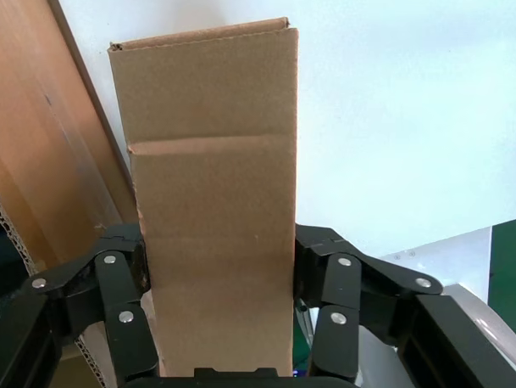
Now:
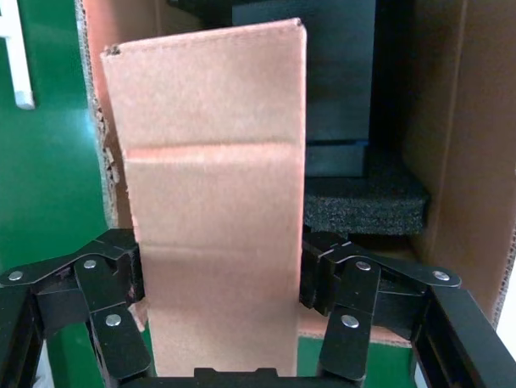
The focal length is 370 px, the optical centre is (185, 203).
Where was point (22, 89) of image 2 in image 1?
out of view
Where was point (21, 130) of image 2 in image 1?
out of view
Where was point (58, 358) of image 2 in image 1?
out of view
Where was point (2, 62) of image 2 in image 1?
out of view
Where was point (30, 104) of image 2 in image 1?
out of view
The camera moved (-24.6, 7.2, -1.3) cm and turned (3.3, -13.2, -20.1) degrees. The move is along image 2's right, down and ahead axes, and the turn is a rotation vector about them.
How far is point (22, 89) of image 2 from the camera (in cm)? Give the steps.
Match in image 1: out of view, so can't triangulate
Depth ≈ 124.1 cm
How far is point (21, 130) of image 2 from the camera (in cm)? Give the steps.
Match in image 1: out of view, so can't triangulate
Depth ≈ 131.6 cm
